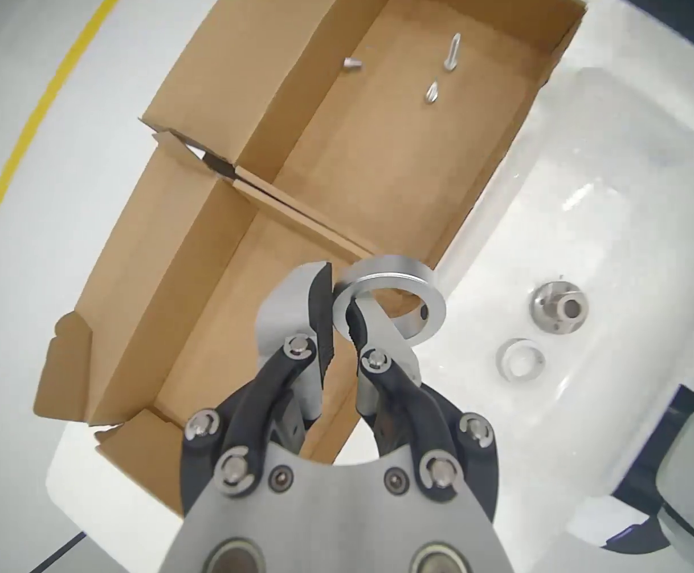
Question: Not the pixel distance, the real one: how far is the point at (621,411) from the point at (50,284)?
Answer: roughly 186.4 centimeters

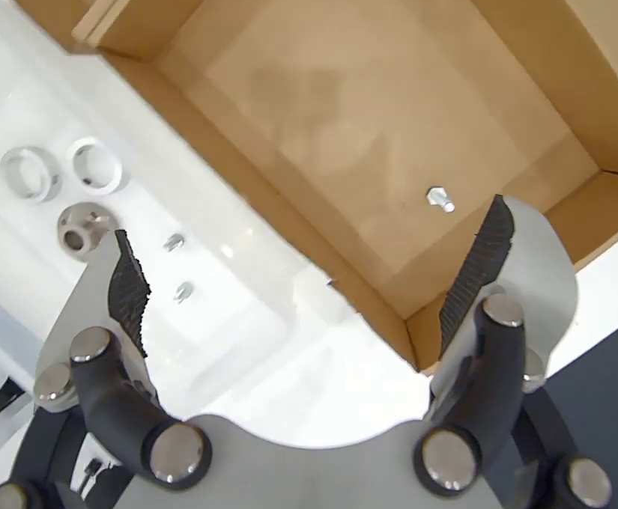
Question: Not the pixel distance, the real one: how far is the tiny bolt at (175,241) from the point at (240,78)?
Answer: roughly 15.0 centimeters

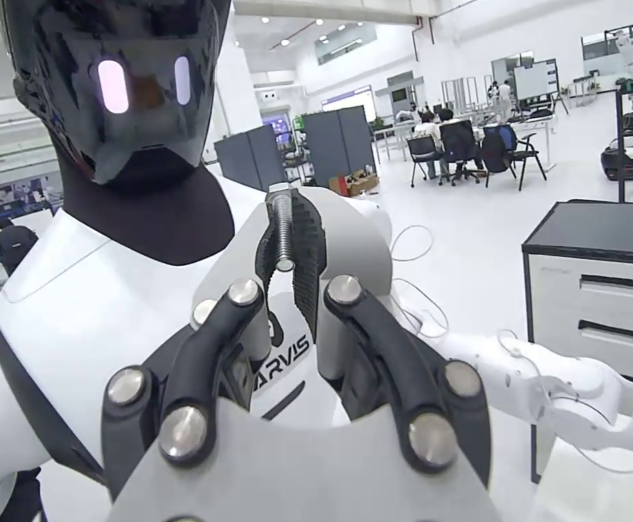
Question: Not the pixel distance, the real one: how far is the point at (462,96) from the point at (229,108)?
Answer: roughly 412.3 centimeters

